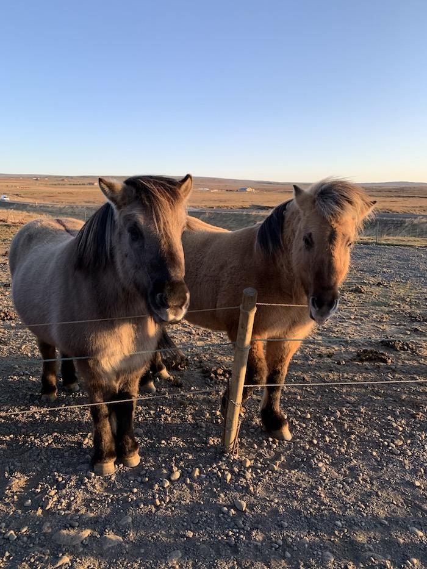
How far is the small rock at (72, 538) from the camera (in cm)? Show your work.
Opposite edges: (53, 535), (90, 534)
Physical size ≈ 26.3 cm
Apparent size = √((90 − 53)² + (535 − 534)²) = 37 px
Focal length ≈ 360 px
Distance = focal length × physical size / apparent size = 360 × 26.3 / 37 = 255.9 cm
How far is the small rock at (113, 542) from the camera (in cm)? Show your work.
Opposite edges: (101, 545), (121, 537)
Physical size ≈ 15.3 cm
Apparent size = √((121 − 101)² + (545 − 537)²) = 22 px
Distance = focal length × physical size / apparent size = 360 × 15.3 / 22 = 250.4 cm
